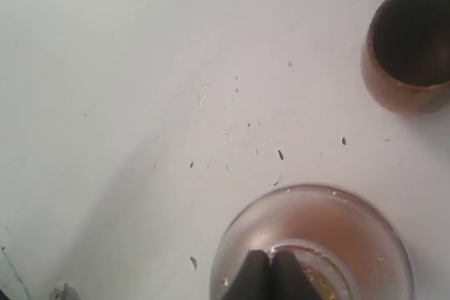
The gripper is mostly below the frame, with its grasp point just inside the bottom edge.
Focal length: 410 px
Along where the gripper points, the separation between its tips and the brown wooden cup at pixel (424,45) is 19.7 cm.
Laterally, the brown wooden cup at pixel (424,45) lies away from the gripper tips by 10.9 cm to the right.
